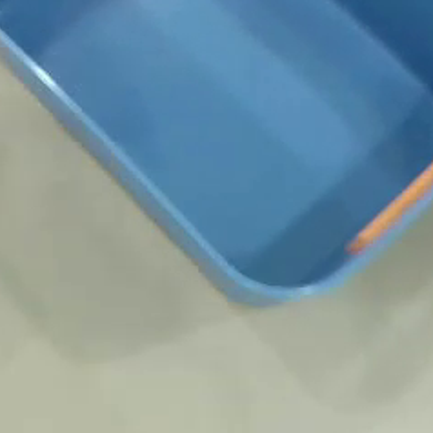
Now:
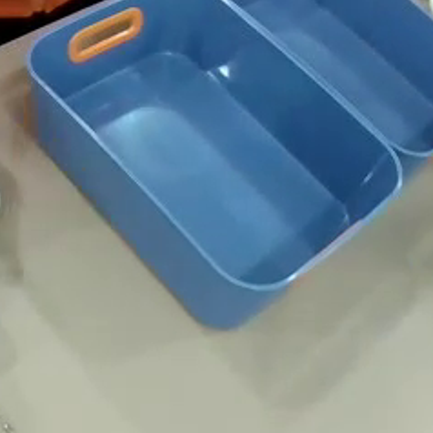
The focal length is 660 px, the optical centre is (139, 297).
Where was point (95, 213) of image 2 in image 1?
[80, 149]
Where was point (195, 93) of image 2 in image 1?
out of view
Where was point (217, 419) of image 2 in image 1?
out of view
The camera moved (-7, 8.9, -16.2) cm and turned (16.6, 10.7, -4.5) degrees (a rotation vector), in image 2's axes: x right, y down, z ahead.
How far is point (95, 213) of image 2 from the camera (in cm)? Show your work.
Match in image 1: (80, 149)
Lens distortion: small
Corrected for the turn = (80, 149) rotated by (-16.6, -10.7, 4.5) degrees = (-41, 332)
Shift in x = -41 - 95 = -136 px
Pixels from centre = -41 - 139 = -180 px
Depth = (focal length * move right - pixels from centre * move ahead) / shift = (660 * (-7) - (-180) * (-16.2)) / (-136) = (-4620 - 2916) / (-136) = -7536 / (-136) = 55.4 cm
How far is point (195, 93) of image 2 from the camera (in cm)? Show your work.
Match in image 1: out of view, so can't triangulate
Estimated depth ≈ 61.1 cm
